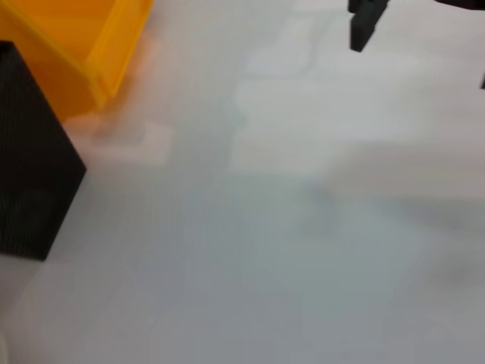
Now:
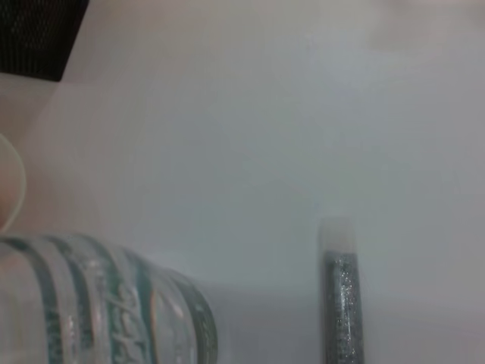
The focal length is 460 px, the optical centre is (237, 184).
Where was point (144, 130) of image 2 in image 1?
[114, 304]
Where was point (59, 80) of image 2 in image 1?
[44, 258]
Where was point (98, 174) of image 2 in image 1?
[69, 348]
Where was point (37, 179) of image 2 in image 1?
[14, 353]
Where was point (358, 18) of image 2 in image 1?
[296, 207]
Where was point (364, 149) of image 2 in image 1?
[306, 320]
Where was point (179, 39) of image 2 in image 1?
[150, 223]
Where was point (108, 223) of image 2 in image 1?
out of view
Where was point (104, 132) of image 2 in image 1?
[79, 307]
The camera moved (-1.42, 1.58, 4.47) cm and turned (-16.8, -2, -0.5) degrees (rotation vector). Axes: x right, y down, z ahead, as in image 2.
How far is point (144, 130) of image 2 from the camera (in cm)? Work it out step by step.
Same point in image 1: (114, 304)
Lens distortion: small
Without the rotation = (114, 304) rotated by (16.8, 2, 0.5) degrees = (134, 165)
Disparity in y = 165 - 130 = 35 px
Pixels from centre = 165 - 184 = -19 px
Depth = (focal length × move down - pixels from centre × move ahead) / disparity = (460 × 1.58 - (-19) × 4.47) / 35 = (726.8 - (-84.93)) / 35 = 811.73 / 35 = 23.2 cm
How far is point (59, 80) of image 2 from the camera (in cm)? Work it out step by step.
Same point in image 1: (44, 258)
Lens distortion: small
Without the rotation = (44, 258) rotated by (16.8, 2, 0.5) degrees = (63, 120)
Disparity in y = 120 - 80 = 40 px
Pixels from centre = 120 - 184 = -64 px
Depth = (focal length × move down - pixels from centre × move ahead) / disparity = (460 × 1.58 - (-64) × 4.47) / 40 = (726.8 - (-286.08)) / 40 = 1012.88 / 40 = 25.3 cm
